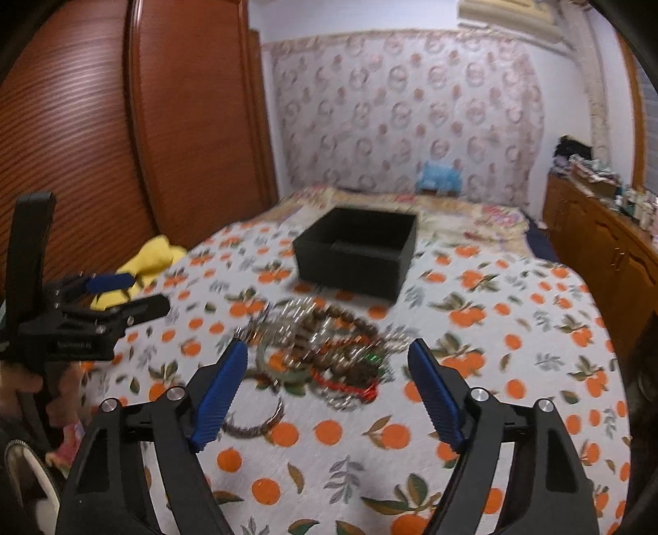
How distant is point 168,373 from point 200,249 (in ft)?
0.946

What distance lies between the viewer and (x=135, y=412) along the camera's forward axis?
59 millimetres

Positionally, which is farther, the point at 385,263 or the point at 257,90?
the point at 257,90

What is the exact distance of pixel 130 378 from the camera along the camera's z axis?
0.204 m

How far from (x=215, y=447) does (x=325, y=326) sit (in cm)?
14.5

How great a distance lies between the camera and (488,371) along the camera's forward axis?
18.2cm

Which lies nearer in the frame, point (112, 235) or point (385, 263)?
point (385, 263)

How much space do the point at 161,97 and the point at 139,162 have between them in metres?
0.274

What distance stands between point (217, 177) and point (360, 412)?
118.2cm

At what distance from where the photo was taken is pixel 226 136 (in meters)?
1.035

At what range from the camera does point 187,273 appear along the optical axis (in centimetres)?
37.7

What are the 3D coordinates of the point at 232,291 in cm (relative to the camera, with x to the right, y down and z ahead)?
(-12.7, 1.8, 32.2)

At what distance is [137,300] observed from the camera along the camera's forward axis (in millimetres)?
143

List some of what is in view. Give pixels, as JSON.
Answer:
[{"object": "box", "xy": [357, 251]}]

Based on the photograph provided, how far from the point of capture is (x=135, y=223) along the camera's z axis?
733 millimetres

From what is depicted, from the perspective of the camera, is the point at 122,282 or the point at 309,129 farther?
the point at 309,129

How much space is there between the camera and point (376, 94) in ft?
5.354

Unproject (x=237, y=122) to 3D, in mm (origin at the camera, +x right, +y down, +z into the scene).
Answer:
(-466, -804, 1075)
